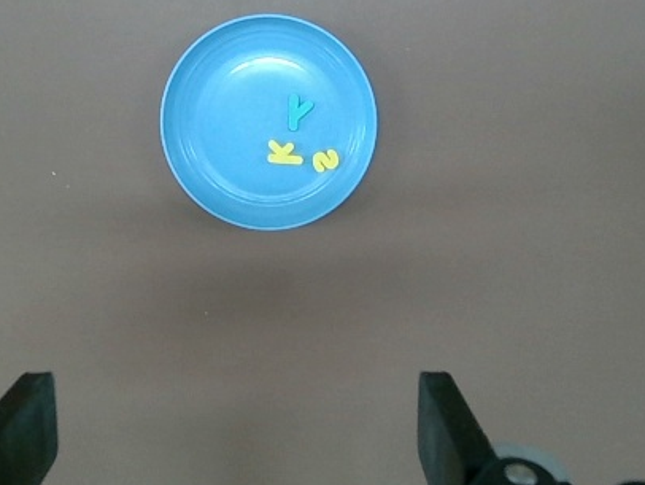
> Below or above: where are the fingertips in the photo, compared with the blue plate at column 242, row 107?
Below
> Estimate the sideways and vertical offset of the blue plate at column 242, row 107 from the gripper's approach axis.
0.024 m left; 0.069 m up
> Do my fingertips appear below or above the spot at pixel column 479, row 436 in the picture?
Above
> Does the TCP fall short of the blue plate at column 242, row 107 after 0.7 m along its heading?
Nope
